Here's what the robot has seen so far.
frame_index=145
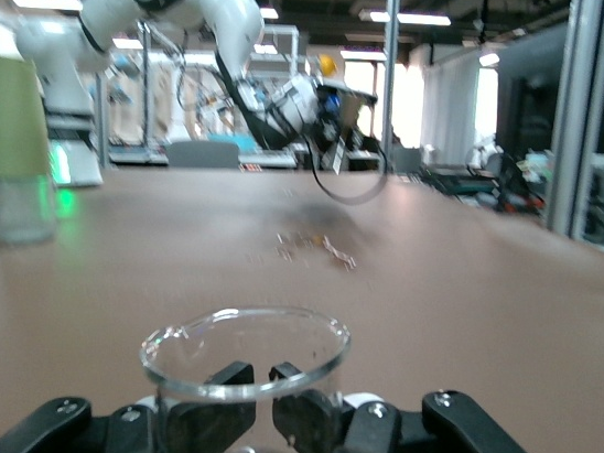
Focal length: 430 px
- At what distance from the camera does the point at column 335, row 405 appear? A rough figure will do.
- 4 inches.
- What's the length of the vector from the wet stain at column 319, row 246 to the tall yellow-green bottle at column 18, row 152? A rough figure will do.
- 16 inches.
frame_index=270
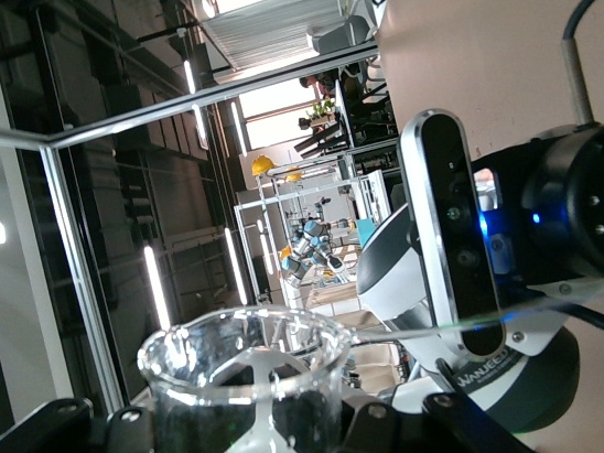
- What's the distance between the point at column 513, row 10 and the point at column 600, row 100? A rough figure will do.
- 7 inches.
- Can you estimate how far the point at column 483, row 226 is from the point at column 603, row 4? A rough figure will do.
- 12 inches.
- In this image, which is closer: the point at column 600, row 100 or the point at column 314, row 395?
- The point at column 314, row 395.
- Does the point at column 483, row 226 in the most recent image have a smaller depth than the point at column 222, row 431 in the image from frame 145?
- No.
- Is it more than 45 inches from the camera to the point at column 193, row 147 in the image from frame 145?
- Yes.
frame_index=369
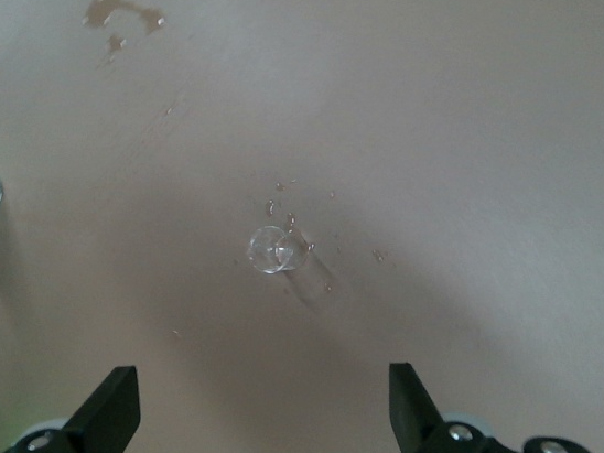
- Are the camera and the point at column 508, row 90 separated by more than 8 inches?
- Yes.
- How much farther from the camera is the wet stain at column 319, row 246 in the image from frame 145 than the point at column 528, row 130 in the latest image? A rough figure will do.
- 6 inches.
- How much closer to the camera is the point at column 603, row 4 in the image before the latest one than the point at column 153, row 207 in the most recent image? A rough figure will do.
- 10 inches.
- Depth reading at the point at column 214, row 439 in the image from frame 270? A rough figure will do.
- 4 inches.
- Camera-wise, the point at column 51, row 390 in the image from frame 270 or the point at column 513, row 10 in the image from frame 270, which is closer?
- The point at column 513, row 10 in the image from frame 270.
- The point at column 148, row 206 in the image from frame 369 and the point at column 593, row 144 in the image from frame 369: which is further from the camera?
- The point at column 148, row 206 in the image from frame 369.
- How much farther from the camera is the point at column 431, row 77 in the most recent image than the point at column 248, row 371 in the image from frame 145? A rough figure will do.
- 13 inches.
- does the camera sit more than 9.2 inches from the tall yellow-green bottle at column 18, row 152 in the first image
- Yes.
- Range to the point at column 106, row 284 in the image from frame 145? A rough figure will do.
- 16 inches.
